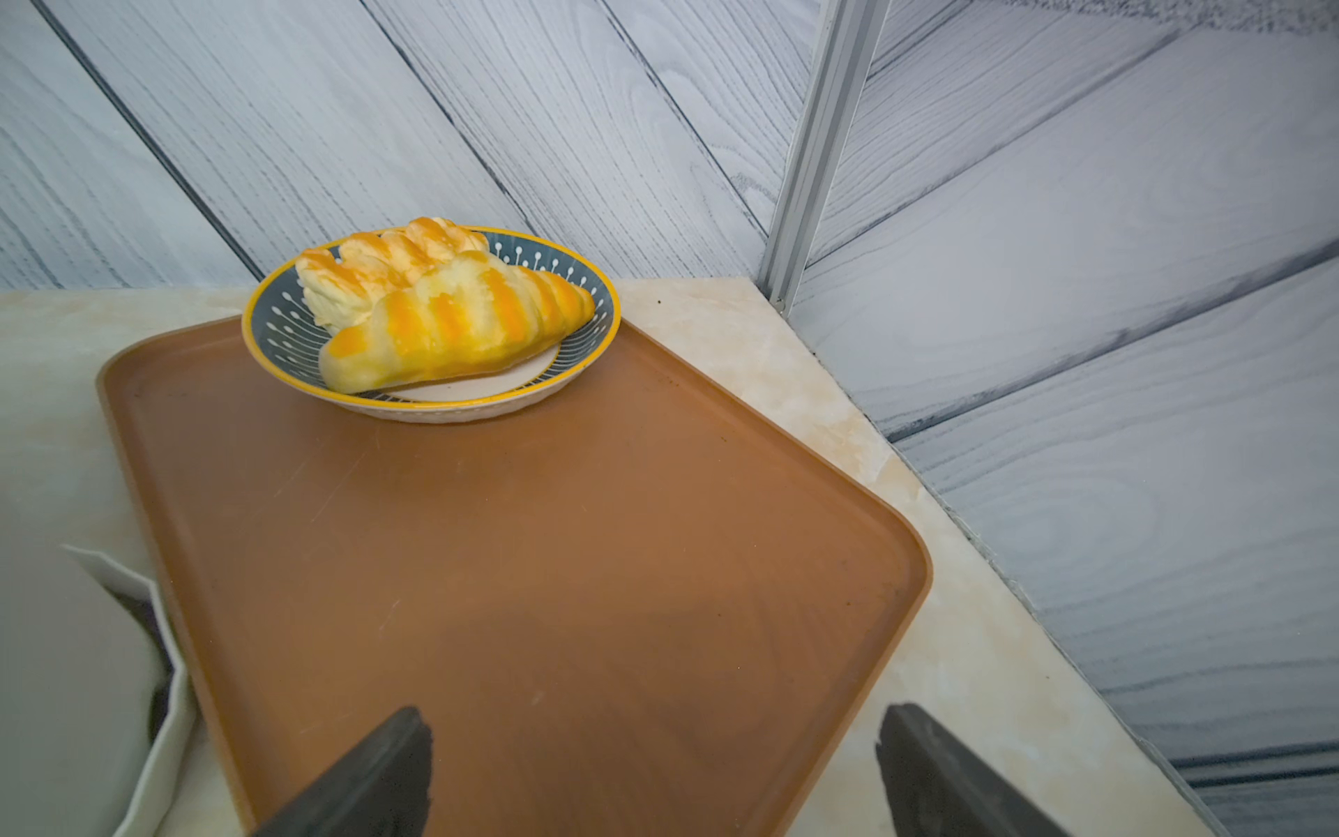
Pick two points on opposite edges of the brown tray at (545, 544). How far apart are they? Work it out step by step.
Actual size ~ 34.0 cm
Edge pixels: (152, 548), (927, 552)
Size in pixels = sqrt((927 - 152)**2 + (552 - 548)**2) = 775 px
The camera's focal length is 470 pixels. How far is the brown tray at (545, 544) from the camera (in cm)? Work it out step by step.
Distance from the camera = focal length * actual size / size in pixels = 470 * 34.0 / 775 = 20.6 cm
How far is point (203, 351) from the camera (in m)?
0.273
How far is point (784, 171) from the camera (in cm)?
40.0
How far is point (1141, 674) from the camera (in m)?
0.237
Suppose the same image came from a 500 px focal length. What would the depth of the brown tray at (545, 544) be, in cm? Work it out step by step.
Distance from the camera = focal length * actual size / size in pixels = 500 * 34.0 / 775 = 21.9 cm
